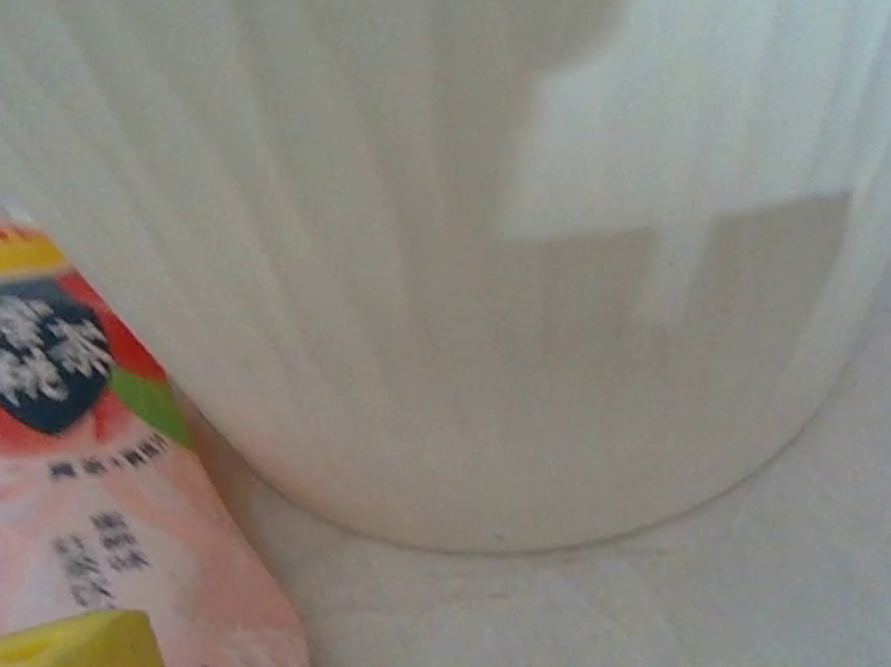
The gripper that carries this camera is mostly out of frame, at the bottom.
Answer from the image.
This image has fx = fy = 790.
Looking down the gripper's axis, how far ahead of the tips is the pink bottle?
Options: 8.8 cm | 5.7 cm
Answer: 5.7 cm
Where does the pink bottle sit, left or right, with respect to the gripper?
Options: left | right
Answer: left
